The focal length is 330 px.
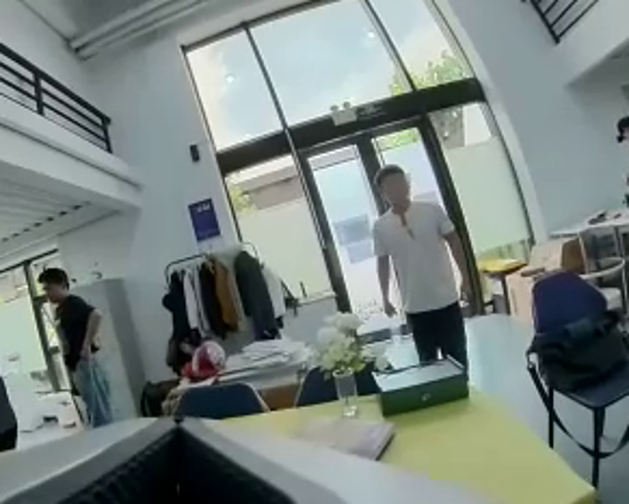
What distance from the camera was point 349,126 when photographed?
12.929 feet

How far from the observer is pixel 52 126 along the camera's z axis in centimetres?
189.8

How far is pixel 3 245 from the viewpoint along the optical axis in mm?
3166

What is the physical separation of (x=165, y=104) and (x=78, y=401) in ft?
12.572

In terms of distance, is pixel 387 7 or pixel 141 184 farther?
pixel 387 7

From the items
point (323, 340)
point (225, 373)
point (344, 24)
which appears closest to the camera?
point (323, 340)

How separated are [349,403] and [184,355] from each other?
2569 millimetres

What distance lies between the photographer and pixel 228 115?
3868 millimetres

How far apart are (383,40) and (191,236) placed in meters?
3.540

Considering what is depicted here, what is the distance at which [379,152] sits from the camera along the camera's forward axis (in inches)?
157.94

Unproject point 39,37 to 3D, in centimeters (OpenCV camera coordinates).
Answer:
(-283.9, -256.8, 239.4)

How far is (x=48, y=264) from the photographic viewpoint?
3541mm

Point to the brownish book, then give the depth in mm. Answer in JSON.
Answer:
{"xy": [355, 435], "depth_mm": 765}

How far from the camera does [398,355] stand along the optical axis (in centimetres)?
342.4

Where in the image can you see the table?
[480,455]

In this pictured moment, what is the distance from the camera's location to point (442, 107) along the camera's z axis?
401.4cm

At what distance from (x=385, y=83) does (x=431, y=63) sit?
71.1 centimetres

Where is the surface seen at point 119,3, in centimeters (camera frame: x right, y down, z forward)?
(-233.1, -352.8, 328.3)

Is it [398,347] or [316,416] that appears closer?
[316,416]
